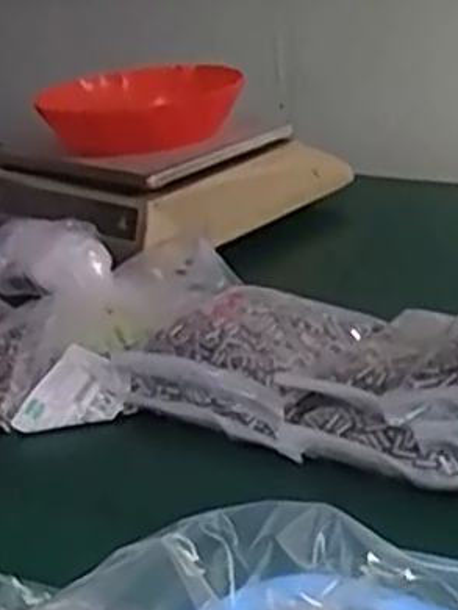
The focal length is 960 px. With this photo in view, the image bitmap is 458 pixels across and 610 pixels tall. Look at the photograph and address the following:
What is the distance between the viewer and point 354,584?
1.158 ft

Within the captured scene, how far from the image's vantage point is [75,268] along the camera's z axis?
0.807 m

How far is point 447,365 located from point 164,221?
44.2cm

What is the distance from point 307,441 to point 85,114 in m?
0.549

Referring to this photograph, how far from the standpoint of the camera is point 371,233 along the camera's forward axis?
127.4cm

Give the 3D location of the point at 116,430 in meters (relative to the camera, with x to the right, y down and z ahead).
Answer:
(-0.082, 0.092, 0.699)

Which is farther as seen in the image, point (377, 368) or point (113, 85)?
point (113, 85)

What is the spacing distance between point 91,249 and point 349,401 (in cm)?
29.8

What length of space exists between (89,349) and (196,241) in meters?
0.147

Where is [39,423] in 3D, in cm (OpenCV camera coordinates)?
(-13.8, 8.6, 70.2)

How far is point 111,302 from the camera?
80.2 centimetres

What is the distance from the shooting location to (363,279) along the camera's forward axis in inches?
51.72

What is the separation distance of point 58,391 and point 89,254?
0.482 ft

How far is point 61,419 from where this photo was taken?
0.702m

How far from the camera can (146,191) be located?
0.919 meters

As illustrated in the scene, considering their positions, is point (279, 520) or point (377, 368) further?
point (377, 368)

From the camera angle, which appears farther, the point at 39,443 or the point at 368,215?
the point at 368,215

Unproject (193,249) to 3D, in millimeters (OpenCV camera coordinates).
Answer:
(-30, -47, 817)

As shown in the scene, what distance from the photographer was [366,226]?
4.146 ft

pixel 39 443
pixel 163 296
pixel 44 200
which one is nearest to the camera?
pixel 39 443

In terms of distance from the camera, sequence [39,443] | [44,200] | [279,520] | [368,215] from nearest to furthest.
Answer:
[279,520], [39,443], [44,200], [368,215]

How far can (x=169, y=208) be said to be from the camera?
3.095 feet

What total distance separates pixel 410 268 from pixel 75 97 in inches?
20.17
